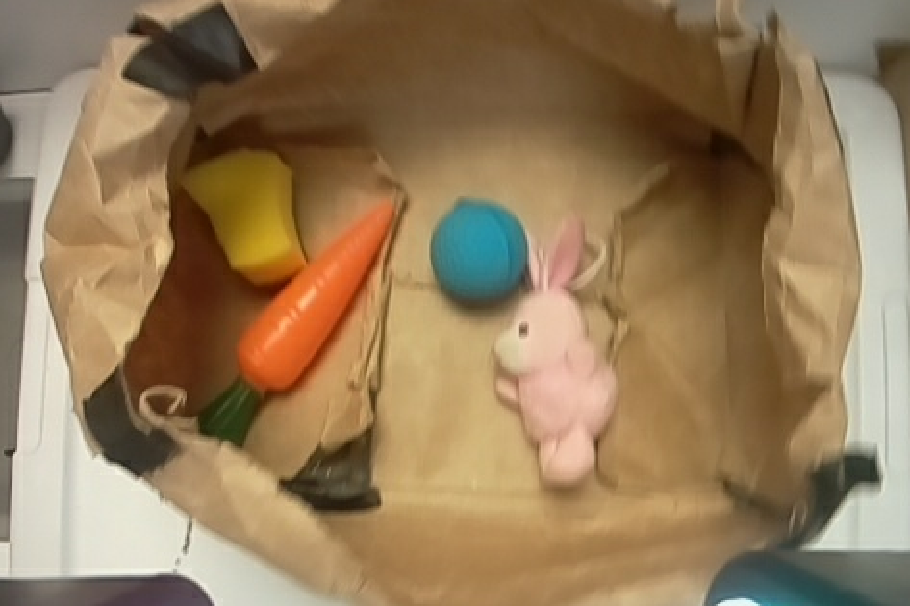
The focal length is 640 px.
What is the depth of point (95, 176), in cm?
18.3
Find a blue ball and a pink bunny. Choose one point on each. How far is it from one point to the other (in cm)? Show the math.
Blue ball: pixel (476, 247), depth ~ 25.2 cm
Pink bunny: pixel (555, 378), depth ~ 25.3 cm
Difference across the image ~ 6.1 cm
Depth difference = 25.3 - 25.2 = 0.1 cm
Straight-line distance = sqrt(difference across the image**2 + depth difference**2) = sqrt(6.1**2 + 0.1**2) = 6.1 cm
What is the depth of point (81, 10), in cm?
25.5
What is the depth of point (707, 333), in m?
0.279
